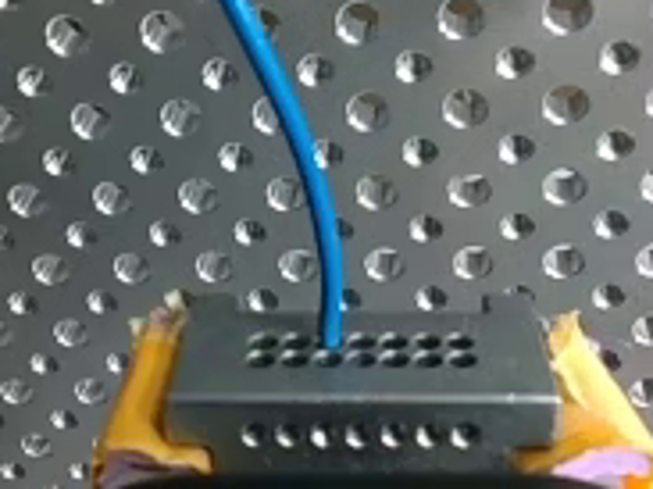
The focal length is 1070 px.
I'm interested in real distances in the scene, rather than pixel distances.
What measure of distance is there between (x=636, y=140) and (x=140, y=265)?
118mm

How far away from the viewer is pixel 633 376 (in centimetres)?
25.7

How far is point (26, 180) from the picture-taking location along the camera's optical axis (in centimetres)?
24.3

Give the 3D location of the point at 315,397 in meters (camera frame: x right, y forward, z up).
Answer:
(-0.001, 0.112, -0.016)

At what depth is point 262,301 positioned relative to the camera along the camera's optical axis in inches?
10.16

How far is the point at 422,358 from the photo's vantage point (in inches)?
4.70

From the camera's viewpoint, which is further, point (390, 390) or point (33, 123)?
point (33, 123)

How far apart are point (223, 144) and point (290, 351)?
116 mm

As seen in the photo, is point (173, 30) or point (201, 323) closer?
point (201, 323)

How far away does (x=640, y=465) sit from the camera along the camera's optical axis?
0.116 metres

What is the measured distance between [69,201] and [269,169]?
0.048m

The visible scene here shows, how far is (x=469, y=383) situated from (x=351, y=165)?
12.1cm

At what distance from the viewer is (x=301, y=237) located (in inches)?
9.59

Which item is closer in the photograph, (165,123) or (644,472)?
(644,472)

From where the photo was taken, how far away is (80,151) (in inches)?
9.31

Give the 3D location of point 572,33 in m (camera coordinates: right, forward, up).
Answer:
(0.048, 0.206, 0.041)

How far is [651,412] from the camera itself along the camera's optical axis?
26.3 centimetres
